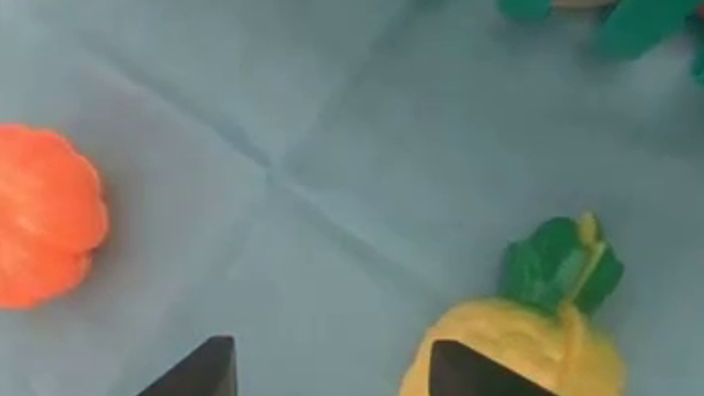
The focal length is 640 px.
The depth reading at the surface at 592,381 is 14.4 centimeters.
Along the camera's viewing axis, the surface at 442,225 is 18.5 centimeters out.
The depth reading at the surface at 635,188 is 18.2 centimeters.
